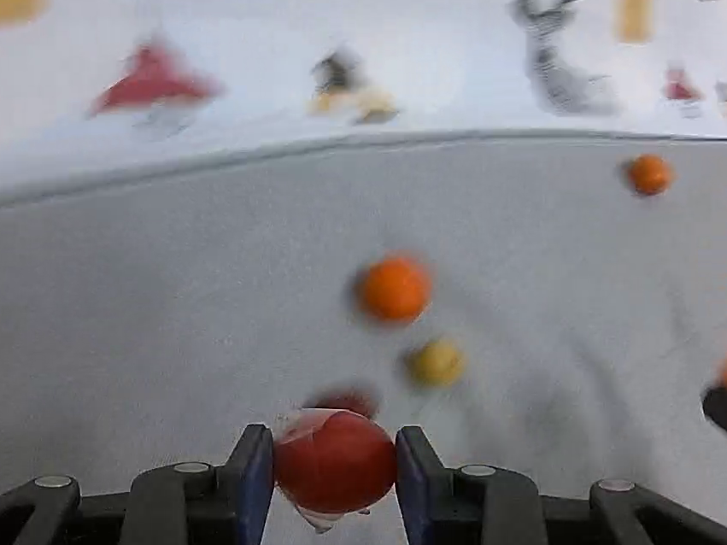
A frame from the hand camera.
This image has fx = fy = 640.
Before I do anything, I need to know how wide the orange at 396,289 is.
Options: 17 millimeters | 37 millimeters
37 millimeters

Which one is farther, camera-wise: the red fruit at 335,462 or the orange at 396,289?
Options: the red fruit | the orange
the orange

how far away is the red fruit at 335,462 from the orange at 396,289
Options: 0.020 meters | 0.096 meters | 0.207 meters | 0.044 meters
0.207 meters

